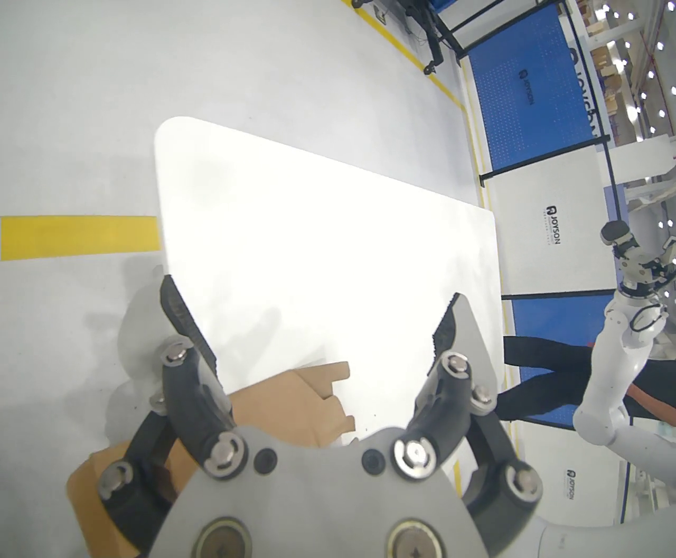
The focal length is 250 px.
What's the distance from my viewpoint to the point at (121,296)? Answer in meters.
Roughly 0.644 meters from the viewpoint.
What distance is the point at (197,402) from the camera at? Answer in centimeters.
That's 7.1 centimeters.
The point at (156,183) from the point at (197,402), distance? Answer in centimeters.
They're about 17.6 centimeters apart.
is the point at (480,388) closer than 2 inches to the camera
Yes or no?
No
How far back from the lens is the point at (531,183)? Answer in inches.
Maybe 105.0 inches.
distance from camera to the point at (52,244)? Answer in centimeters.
Roughly 55.6 centimeters from the viewpoint.
